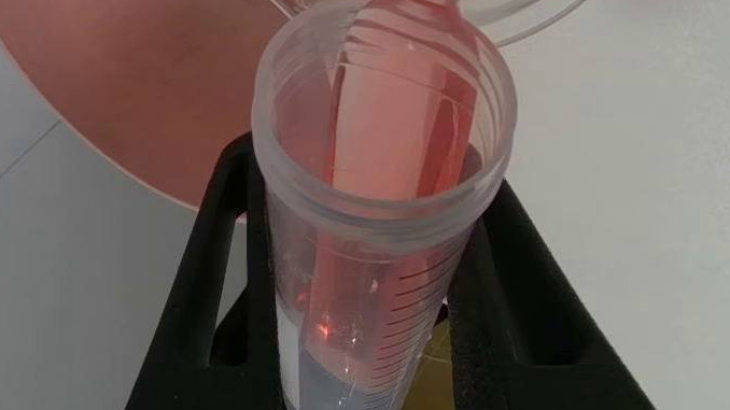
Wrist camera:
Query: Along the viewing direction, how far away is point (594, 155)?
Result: About 25.7 centimetres
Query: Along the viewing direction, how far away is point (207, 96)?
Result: About 27.9 centimetres
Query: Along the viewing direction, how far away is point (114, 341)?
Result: About 60.3 centimetres
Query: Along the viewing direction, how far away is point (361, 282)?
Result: About 10.4 centimetres
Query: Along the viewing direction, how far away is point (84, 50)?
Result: About 26.4 centimetres
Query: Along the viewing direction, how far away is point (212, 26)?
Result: About 27.6 centimetres
